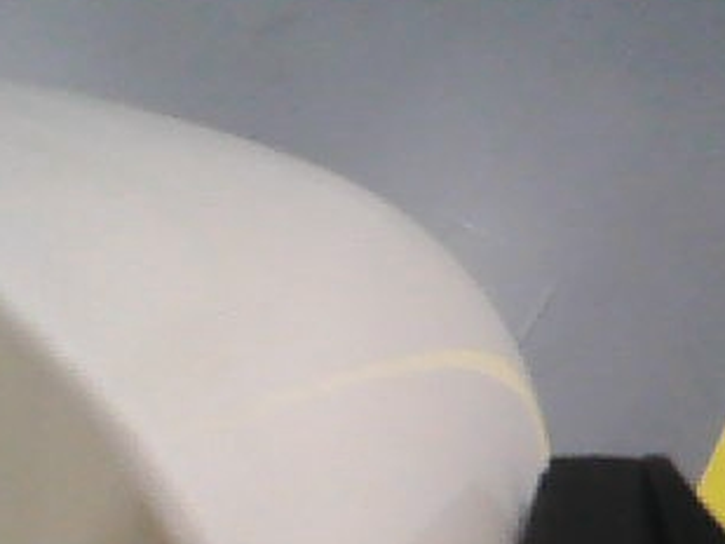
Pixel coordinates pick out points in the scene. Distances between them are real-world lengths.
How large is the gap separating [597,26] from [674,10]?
13.0 centimetres

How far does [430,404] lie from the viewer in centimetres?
11.2

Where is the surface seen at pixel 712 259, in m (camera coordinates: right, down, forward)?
(0.447, -0.016, 1.448)

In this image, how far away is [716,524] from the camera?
10.4 cm

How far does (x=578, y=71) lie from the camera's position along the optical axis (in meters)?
1.789

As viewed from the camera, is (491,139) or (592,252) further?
(491,139)

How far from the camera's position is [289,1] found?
212.9 centimetres

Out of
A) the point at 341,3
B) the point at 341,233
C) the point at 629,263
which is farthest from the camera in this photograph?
the point at 341,3

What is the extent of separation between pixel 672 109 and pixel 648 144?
0.086 m

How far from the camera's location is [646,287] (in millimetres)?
1440

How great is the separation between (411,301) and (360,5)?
1.997 meters

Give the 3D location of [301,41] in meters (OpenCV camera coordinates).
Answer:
(-0.109, -0.407, 2.025)

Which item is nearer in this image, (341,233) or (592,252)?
(341,233)

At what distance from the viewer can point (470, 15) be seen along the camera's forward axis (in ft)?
6.448

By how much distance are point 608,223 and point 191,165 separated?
4.789 ft

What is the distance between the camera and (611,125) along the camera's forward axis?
5.510ft

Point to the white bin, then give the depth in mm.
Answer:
(130, 289), 92 mm

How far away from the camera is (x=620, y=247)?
58.97 inches
